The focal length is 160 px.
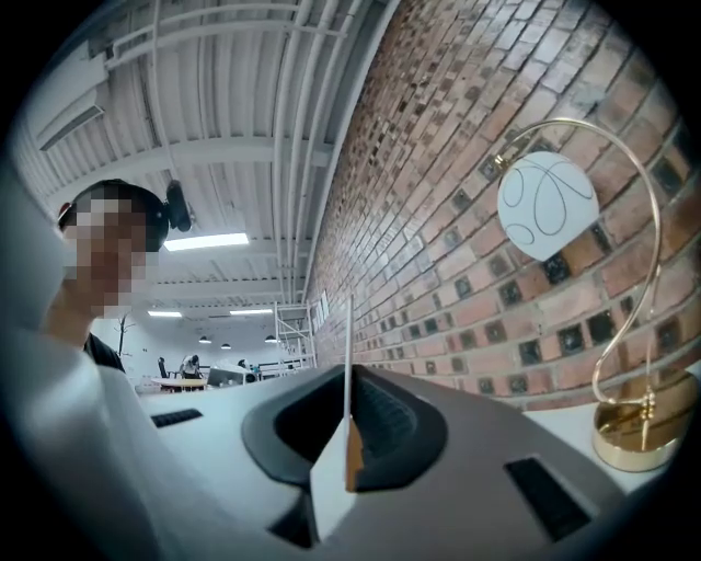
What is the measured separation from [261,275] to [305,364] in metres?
2.331

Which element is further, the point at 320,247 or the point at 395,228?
the point at 320,247

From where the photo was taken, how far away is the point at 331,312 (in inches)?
61.13

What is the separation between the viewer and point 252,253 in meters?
2.630

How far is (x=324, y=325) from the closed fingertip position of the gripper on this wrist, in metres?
1.851

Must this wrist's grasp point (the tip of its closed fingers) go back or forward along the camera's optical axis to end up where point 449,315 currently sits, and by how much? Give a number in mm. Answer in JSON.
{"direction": "forward", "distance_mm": 286}

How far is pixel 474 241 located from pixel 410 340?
1.247 ft

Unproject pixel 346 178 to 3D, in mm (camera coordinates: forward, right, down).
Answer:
(1057, -9, -709)

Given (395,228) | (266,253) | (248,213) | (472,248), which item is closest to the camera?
(472,248)

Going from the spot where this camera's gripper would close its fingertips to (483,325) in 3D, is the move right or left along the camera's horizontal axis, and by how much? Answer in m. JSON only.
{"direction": "right", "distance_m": 0.309}

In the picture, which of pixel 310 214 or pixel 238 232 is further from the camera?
pixel 310 214

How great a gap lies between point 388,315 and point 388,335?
0.090 m

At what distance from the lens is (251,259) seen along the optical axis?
3162 millimetres

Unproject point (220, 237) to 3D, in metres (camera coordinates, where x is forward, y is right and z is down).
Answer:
(1.728, -1.575, -0.519)

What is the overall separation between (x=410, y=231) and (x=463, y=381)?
0.472 m

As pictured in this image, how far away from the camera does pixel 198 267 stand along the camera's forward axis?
2.936 meters

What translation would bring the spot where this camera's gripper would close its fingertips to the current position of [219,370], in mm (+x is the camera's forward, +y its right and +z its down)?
(109, -208, 101)

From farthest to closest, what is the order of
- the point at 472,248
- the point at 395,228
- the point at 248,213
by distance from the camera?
1. the point at 248,213
2. the point at 395,228
3. the point at 472,248

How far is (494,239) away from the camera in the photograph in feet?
0.900

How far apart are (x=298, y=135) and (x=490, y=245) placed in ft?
5.037

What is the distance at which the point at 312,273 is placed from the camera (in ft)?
8.526

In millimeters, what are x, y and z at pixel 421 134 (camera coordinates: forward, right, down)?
(413, 239, -474)

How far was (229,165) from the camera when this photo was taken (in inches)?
58.08

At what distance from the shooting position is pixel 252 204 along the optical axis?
2.052 m

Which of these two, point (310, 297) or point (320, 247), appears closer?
point (320, 247)

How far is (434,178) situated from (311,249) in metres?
2.382

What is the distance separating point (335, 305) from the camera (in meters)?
1.408
